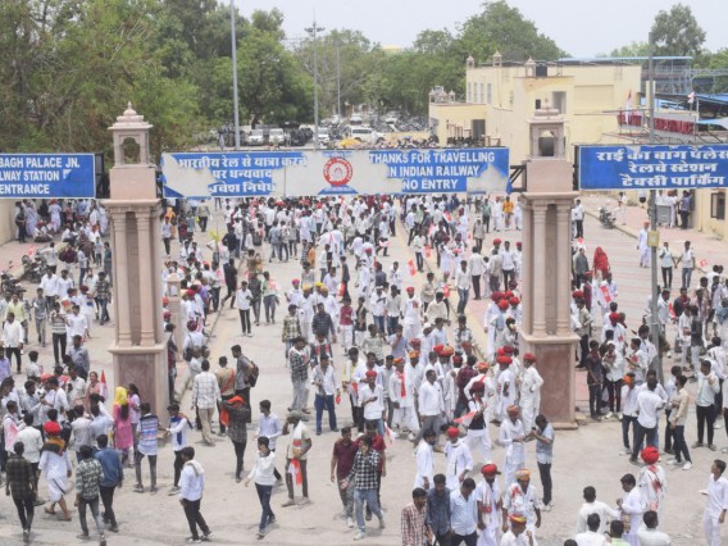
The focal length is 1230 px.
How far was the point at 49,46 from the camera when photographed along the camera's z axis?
39.9 meters

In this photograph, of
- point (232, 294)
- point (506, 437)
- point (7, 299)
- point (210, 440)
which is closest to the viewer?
point (506, 437)

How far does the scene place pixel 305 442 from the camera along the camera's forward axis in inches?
576

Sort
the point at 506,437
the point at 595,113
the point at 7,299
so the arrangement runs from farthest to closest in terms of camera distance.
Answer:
the point at 595,113
the point at 7,299
the point at 506,437

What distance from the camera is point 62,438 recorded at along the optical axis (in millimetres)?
15015

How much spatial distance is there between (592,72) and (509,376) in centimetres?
4127

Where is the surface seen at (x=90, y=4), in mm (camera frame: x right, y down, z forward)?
(-9064, -8895, 40932)

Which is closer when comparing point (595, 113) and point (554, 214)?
point (554, 214)

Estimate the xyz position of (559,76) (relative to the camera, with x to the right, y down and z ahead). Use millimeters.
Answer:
(8613, -8670, 54322)

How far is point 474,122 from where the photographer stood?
67776 mm

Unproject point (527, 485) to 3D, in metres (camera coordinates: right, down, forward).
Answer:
(1.63, 2.12, 12.33)

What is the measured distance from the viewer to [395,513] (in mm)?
14717

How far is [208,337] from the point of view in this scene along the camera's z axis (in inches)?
955

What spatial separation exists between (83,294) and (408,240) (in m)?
14.3

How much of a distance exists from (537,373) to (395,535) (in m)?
3.98

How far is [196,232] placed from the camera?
3994 cm

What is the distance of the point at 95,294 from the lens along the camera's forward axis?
1007 inches

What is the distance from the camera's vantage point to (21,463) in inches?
543

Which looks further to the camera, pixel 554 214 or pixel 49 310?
pixel 49 310

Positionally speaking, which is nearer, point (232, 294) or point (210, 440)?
point (210, 440)

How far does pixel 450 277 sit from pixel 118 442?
49.1 ft

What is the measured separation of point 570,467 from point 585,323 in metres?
4.63

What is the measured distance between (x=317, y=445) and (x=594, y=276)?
32.9ft
